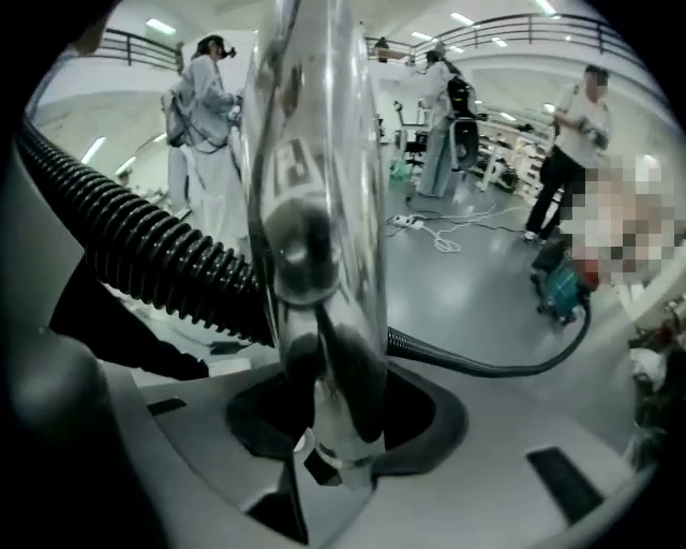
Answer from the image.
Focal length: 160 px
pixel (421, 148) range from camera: 2.2 metres
